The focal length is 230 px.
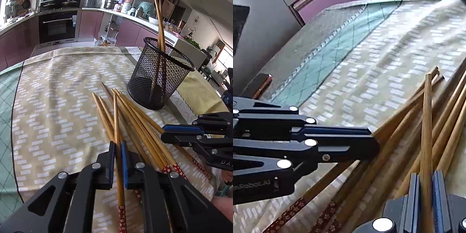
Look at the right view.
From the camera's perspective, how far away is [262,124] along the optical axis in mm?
178

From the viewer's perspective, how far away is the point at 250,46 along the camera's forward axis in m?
0.587

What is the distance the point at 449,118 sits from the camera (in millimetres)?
157

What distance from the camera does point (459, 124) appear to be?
149 millimetres

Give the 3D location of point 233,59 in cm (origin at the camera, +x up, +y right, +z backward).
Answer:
(14.8, -32.5, -56.7)

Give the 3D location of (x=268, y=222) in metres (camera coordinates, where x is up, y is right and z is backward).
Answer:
(-0.098, -0.086, -0.201)

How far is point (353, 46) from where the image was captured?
322 mm

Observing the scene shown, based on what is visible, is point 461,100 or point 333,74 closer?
point 461,100

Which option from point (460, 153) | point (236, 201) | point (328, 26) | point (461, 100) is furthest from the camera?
point (328, 26)

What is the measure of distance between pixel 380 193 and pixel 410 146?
4.1 centimetres

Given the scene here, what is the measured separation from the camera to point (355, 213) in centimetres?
15.7

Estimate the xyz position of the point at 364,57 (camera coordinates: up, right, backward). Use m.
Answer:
(0.074, 0.016, -0.286)

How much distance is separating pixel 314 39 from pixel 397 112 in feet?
1.005

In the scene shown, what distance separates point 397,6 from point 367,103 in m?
0.211

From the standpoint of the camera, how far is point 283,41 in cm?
64.0

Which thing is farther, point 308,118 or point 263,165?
point 308,118

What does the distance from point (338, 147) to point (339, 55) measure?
0.653 ft

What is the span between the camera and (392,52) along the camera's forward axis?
257mm

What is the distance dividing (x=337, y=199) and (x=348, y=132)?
50 millimetres

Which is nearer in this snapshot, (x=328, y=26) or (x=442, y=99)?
(x=442, y=99)

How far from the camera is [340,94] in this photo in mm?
261

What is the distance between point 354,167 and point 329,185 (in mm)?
27

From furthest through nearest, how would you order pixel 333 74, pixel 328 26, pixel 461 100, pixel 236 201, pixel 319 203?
pixel 328 26 > pixel 333 74 > pixel 319 203 > pixel 461 100 > pixel 236 201
